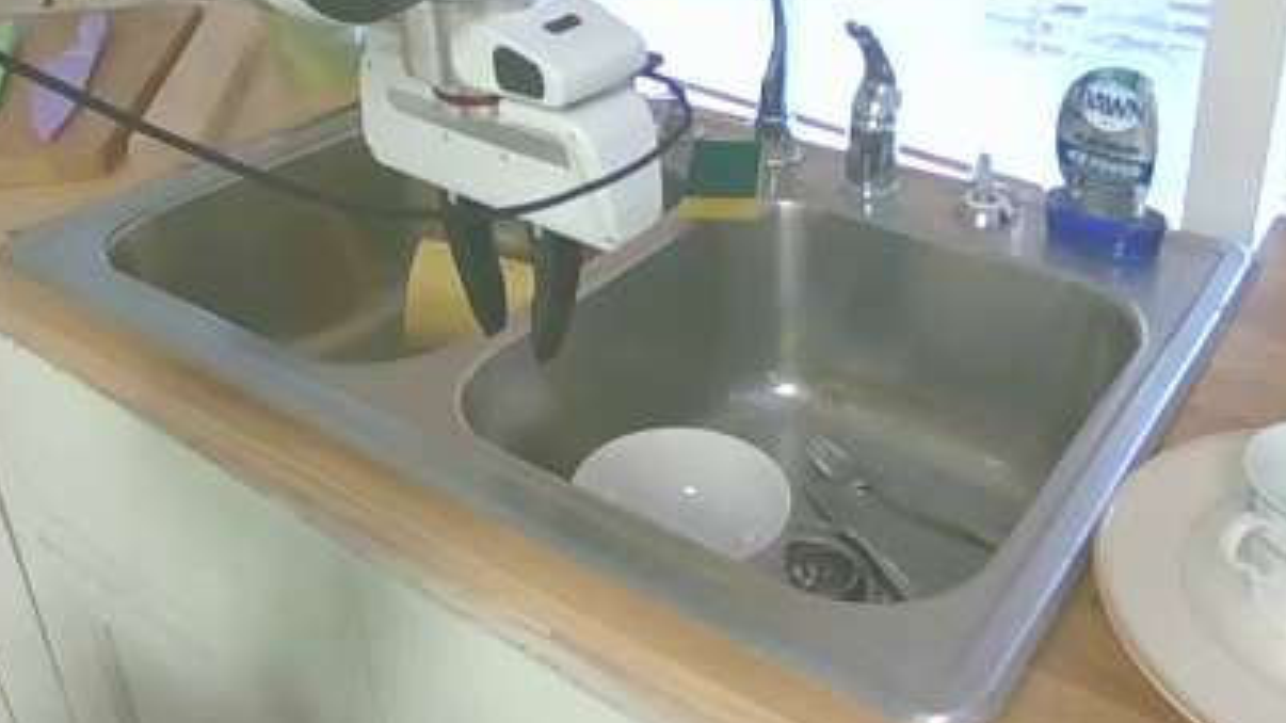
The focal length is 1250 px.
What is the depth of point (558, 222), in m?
0.639
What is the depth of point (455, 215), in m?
0.709
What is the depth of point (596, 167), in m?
0.597
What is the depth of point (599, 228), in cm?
61.7
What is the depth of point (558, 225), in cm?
64.1
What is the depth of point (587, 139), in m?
0.592
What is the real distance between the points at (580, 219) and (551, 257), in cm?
5.0
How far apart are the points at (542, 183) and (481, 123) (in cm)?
5.0
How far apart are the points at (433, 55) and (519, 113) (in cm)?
5.1
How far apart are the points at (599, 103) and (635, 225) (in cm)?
6.4
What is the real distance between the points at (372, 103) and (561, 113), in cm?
16.7
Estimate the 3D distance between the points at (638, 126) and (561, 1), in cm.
7.5
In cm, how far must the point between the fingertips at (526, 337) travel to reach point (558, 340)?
3.5
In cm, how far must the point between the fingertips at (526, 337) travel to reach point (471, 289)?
4.2
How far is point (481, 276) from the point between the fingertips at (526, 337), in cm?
4.5
